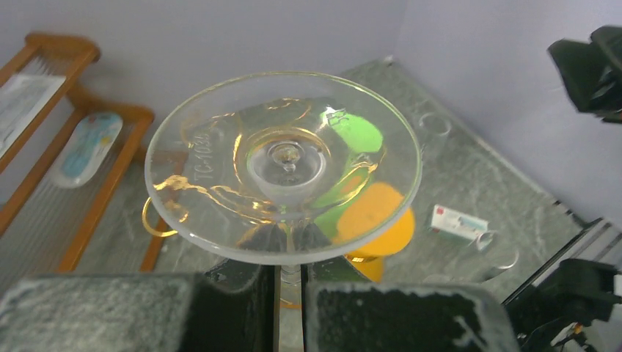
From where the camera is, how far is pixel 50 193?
495 mm

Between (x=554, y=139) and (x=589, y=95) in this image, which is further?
(x=554, y=139)

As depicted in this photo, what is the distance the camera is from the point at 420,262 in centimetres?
62.7

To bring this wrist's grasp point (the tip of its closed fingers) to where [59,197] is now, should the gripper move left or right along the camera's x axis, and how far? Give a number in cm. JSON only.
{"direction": "left", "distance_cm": 39.1}

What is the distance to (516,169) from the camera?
783 millimetres

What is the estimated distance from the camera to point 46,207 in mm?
485

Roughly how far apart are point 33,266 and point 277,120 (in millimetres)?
538

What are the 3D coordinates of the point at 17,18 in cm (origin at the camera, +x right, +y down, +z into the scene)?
(-43.9, -24.0, 47.3)

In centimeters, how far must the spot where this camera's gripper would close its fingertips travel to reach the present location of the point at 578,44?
33.5

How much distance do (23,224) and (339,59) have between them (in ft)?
2.617

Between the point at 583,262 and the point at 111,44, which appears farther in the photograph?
the point at 111,44

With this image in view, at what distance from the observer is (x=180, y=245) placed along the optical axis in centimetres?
61.9

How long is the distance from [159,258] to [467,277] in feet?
1.960

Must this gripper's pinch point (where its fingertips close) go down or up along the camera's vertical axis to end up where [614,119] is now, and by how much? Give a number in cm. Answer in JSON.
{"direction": "up", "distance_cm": 7.3}

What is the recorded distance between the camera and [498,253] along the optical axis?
64.6 centimetres

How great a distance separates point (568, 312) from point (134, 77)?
872 mm

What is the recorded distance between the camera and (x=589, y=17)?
0.586 metres

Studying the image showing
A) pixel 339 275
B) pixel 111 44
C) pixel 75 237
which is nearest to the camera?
pixel 339 275

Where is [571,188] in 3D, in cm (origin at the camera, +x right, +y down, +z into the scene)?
(60.9, 2.5, 73.1)

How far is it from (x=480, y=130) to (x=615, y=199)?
0.323m

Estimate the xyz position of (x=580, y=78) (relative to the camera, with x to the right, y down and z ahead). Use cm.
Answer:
(26.3, -9.7, 30.5)

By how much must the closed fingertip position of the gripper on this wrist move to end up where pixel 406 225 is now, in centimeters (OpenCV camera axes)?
(9.1, 2.4, 13.0)

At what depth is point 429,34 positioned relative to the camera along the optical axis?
880 mm

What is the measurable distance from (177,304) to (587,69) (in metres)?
0.403

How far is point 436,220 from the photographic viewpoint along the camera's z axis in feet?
2.125

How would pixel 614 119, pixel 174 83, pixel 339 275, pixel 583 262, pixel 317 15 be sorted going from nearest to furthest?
pixel 339 275
pixel 614 119
pixel 583 262
pixel 174 83
pixel 317 15

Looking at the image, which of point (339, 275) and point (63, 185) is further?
point (63, 185)
